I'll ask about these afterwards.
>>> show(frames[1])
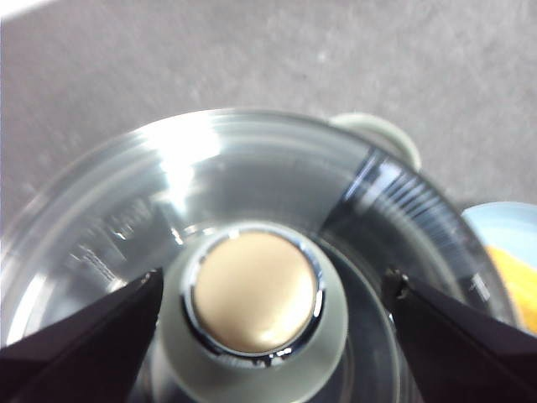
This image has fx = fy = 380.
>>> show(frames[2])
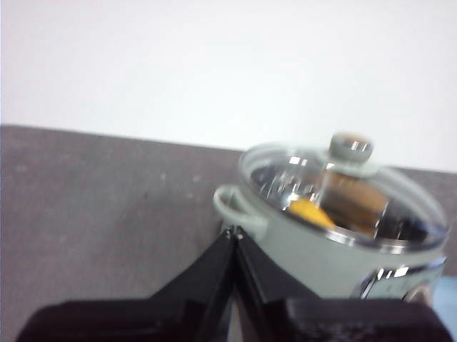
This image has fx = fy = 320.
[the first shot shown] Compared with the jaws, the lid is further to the left in the image.
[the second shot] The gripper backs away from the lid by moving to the left.
